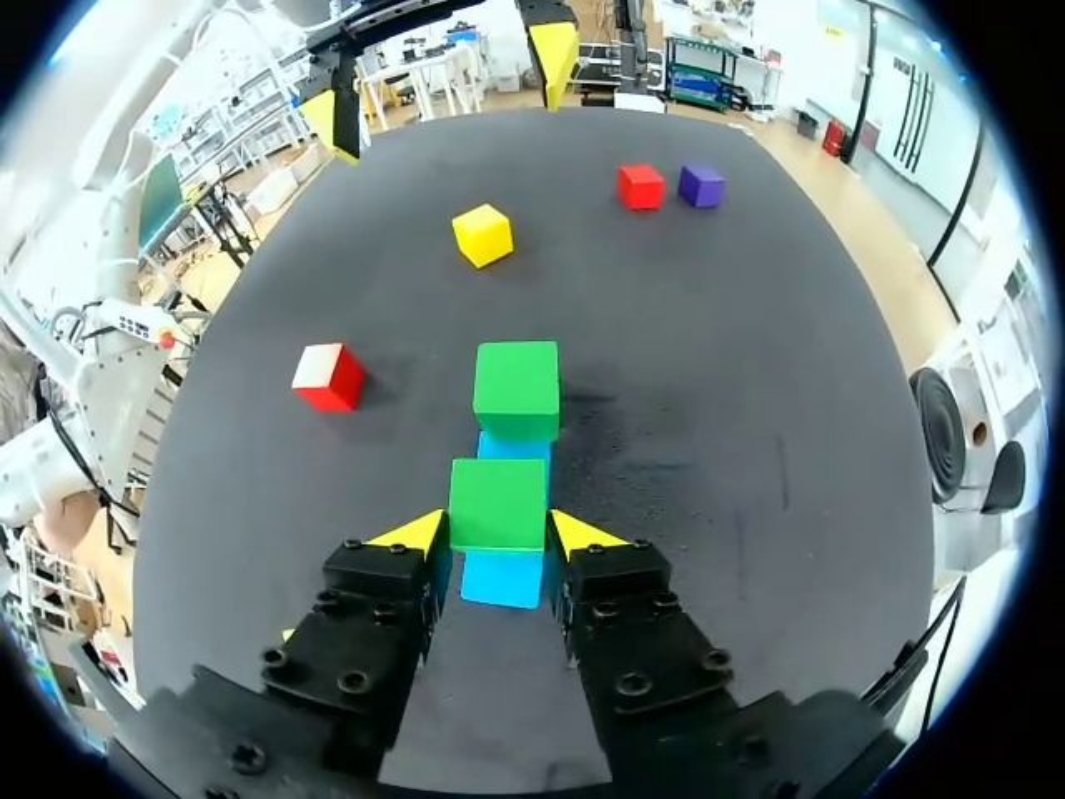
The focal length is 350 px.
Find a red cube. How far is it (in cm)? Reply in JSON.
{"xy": [330, 375], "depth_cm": 17.6}
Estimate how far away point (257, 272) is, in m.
0.30
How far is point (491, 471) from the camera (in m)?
0.10
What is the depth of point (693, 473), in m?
0.16
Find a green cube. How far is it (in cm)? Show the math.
Position in the image: (516, 382)
Endpoints: (475, 391), (558, 391)
Apparent span = 558 - 475 = 83 px
Physical span ≈ 3.0 cm
Distance = focal length × physical span / apparent span = 350 × 3.0 / 83 = 12.7 cm
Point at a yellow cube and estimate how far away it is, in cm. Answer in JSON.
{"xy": [483, 228], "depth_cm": 22.1}
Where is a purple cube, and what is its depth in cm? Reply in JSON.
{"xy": [701, 187], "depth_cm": 23.6}
